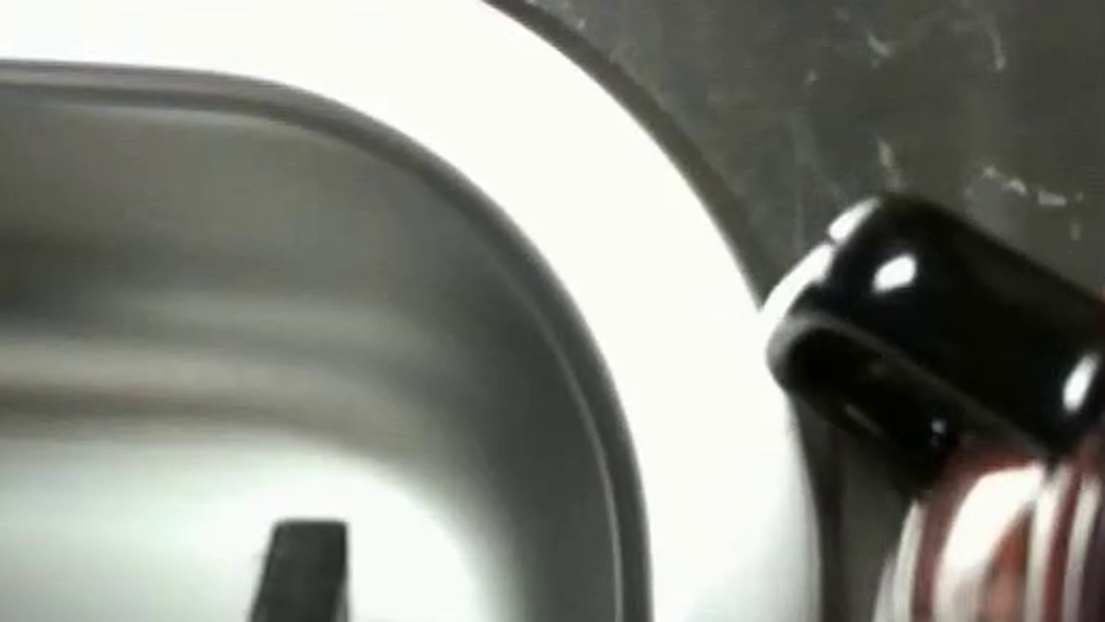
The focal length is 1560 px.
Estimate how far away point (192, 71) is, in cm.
25.5
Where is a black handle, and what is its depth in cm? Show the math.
Location: (946, 339)
Edge pixels: (798, 268), (1079, 433)
Size in the image = √((1079 − 798)² + (433 − 268)²) = 326 px
Actual size ≈ 3.1 cm
Depth = focal length × actual size / size in the image = 1560 × 3.1 / 326 = 14.8 cm
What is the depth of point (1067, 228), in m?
0.232
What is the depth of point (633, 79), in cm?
24.5
